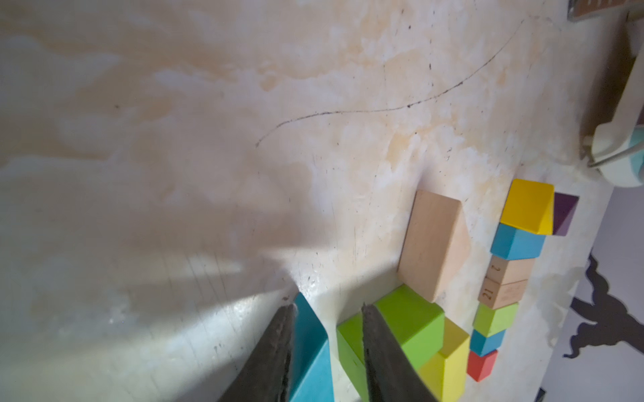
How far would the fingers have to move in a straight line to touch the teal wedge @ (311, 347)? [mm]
11 millimeters.
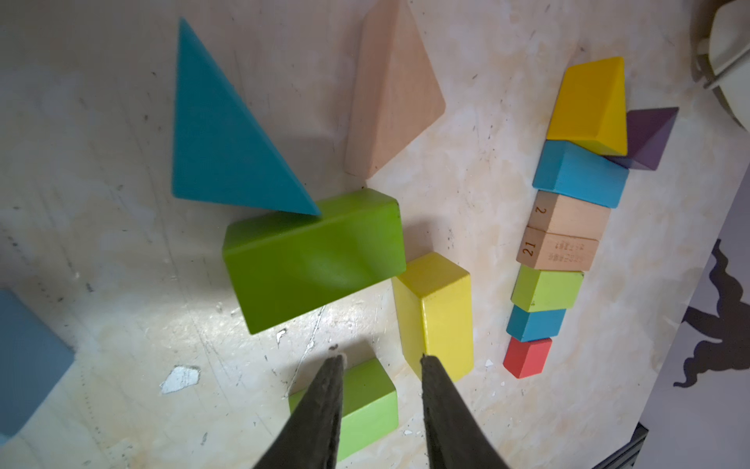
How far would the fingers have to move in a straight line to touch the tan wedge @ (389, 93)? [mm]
92 millimeters.
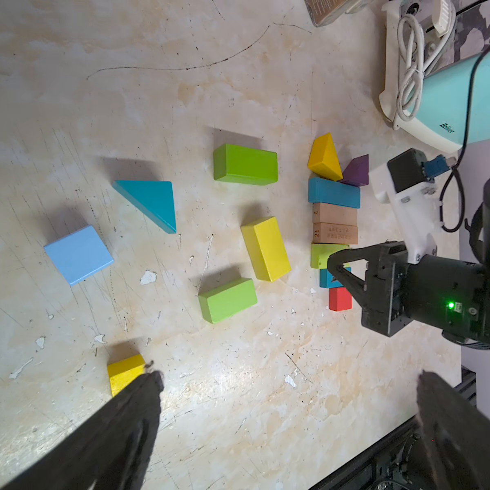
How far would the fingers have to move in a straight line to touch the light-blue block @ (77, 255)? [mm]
173 millimeters.
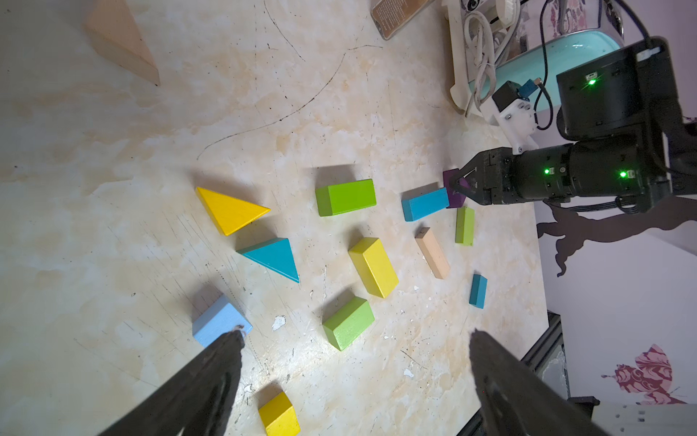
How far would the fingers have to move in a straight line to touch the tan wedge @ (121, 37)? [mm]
231 millimeters.
